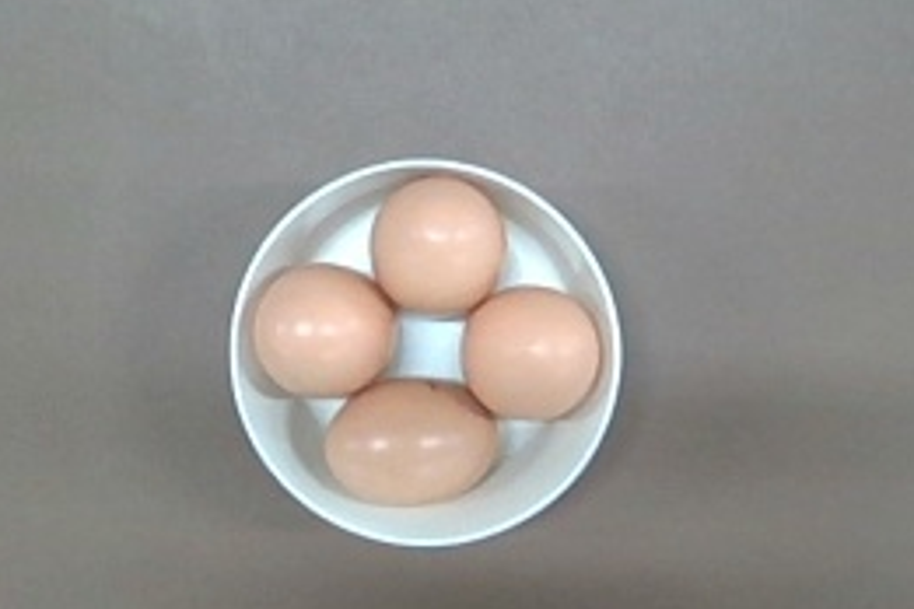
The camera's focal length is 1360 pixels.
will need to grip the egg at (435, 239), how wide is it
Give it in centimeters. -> 4 cm
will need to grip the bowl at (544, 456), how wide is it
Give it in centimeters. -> 12 cm
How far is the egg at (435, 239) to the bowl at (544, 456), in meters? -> 0.08 m
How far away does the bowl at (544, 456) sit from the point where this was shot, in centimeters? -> 43 cm
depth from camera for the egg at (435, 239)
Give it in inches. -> 16 in
